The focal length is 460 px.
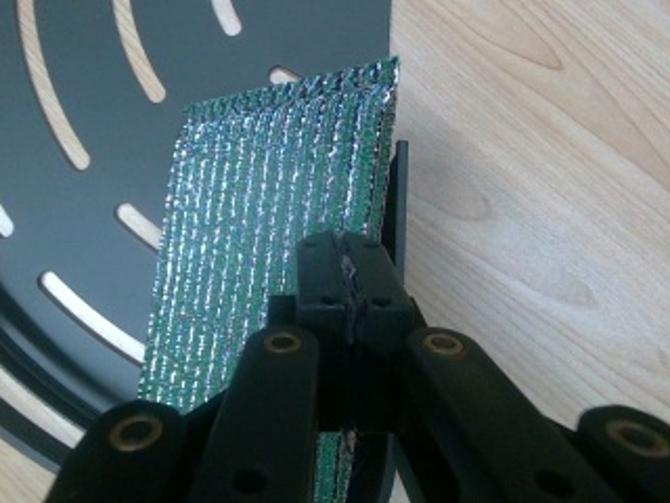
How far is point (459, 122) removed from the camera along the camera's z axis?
0.18 meters

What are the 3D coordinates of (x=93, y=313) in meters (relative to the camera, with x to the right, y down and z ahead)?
(-0.094, 0.024, 0.167)

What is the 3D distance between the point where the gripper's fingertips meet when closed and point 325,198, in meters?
0.03

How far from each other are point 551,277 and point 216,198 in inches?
5.05

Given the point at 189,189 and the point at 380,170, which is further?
the point at 189,189

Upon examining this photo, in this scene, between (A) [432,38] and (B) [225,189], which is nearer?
(B) [225,189]

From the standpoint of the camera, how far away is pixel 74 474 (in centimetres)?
4.8

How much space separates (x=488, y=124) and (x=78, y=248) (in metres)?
0.17

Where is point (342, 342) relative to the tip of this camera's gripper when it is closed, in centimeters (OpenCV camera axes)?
(0.4, 1.0, -3.2)

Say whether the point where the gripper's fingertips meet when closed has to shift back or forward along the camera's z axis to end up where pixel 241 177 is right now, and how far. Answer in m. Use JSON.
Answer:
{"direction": "forward", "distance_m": 0.041}

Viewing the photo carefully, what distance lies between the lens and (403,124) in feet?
0.59

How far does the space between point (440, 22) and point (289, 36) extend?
60 millimetres

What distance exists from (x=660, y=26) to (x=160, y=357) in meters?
0.23

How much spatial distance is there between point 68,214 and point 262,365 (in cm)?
14.3

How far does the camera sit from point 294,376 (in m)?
0.07

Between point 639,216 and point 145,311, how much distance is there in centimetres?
19.1

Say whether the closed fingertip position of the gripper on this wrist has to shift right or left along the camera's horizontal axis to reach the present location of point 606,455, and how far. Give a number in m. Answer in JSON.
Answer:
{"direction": "right", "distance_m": 0.035}

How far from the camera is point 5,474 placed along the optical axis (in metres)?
0.16

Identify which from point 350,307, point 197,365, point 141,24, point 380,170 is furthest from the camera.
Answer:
point 141,24

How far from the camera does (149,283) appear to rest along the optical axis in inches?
6.68

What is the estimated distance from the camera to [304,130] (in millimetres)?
138

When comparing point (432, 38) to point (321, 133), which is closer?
point (321, 133)

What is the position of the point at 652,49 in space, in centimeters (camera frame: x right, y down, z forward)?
(12.1, -7.8, 18.7)

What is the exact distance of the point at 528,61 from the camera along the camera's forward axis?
18.4 cm

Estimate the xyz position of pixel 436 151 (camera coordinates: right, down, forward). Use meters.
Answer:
(0.039, -0.038, 0.180)

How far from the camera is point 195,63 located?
177 mm

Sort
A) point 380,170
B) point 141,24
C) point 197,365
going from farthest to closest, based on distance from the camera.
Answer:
point 141,24, point 197,365, point 380,170
